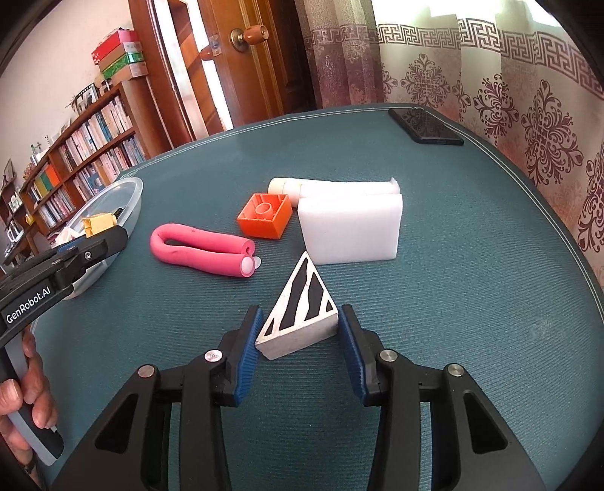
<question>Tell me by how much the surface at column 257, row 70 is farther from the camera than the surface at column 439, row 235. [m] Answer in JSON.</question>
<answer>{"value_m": 0.321}</answer>
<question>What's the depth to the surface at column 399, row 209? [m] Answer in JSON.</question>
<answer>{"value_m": 0.117}</answer>
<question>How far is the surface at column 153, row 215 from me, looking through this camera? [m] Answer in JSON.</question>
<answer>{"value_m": 0.252}</answer>
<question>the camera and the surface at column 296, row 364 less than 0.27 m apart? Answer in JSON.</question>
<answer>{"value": true}</answer>
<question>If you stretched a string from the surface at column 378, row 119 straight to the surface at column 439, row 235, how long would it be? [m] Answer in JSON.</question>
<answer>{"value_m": 0.281}</answer>
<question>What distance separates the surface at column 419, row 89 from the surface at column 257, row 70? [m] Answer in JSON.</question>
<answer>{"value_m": 0.411}</answer>
